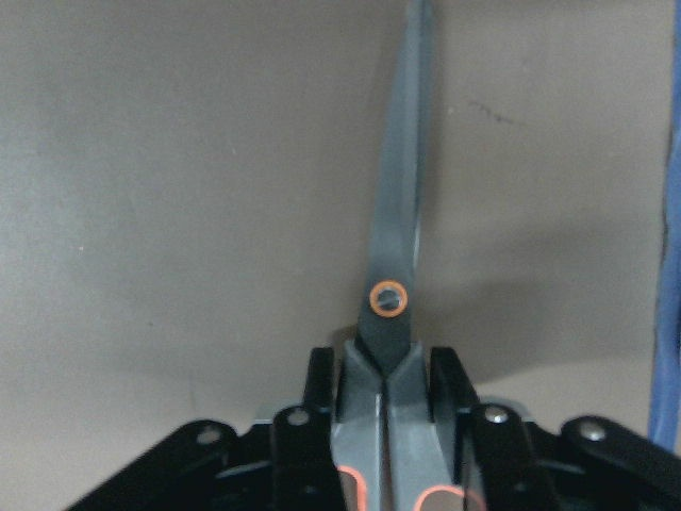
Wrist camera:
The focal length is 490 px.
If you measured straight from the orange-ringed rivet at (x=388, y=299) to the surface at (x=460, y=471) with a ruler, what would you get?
4.9cm
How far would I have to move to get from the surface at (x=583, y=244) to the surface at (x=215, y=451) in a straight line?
12.0cm
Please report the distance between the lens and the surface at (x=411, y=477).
12.9cm
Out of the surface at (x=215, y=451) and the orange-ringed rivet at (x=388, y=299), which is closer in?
The surface at (x=215, y=451)
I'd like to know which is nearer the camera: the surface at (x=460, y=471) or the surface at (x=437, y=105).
The surface at (x=460, y=471)
